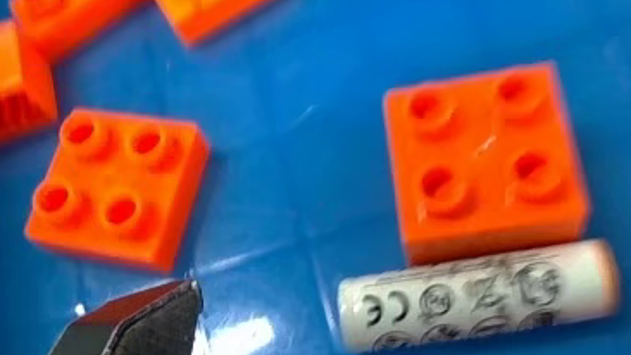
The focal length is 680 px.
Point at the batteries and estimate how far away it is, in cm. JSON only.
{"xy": [476, 298], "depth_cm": 12.1}
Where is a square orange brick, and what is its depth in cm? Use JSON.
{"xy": [487, 157], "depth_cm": 12.7}
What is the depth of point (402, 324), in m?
0.123
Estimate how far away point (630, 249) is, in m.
0.129
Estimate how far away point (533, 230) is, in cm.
12.3
